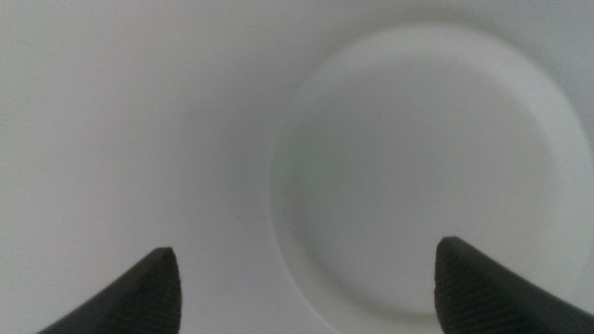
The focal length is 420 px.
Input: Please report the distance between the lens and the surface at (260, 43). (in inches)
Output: Around 9.6 inches.
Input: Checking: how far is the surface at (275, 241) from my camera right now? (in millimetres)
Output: Around 234 millimetres.
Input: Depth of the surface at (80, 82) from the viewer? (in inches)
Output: Around 9.2 inches.
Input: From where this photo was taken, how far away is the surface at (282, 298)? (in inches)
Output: Around 9.1 inches.
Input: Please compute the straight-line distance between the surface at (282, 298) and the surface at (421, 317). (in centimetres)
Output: Around 7.8 centimetres.
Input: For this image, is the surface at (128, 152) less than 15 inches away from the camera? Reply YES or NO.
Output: YES.
